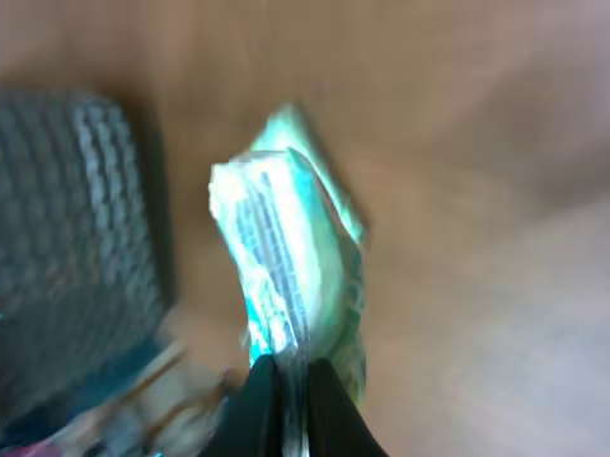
Give an estimate of the distance between the spot at pixel 421,297 and the spot at pixel 231,182. (Unit: centimetres) Round it. Return JSON.

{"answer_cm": 25}

Which is nearer in depth, the spot at pixel 388,422 or the spot at pixel 328,94? Return JSON.

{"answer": "spot at pixel 328,94"}

camera distance: the spot at pixel 421,297 less than the spot at pixel 250,47? Return JSON.

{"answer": true}

Guess how far the spot at pixel 214,335 is from the lens. (Unit: centimetres) Round it. Return JSON.

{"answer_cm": 62}

depth from camera for the spot at pixel 319,78
(Unit: centimetres) Round it. Return JSON.

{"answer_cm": 32}

